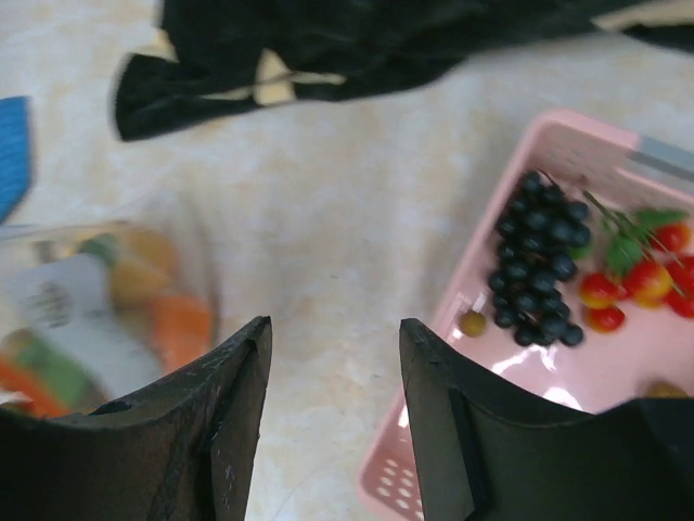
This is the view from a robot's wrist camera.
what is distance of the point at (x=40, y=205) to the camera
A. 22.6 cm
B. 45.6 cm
B
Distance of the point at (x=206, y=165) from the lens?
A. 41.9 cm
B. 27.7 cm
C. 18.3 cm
A
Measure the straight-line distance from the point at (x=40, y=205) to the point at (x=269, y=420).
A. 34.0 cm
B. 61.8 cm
A
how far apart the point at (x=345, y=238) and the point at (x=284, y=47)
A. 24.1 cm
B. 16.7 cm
B
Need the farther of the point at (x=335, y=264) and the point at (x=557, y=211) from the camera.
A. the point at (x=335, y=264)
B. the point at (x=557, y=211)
A
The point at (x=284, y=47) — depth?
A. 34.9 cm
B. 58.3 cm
A
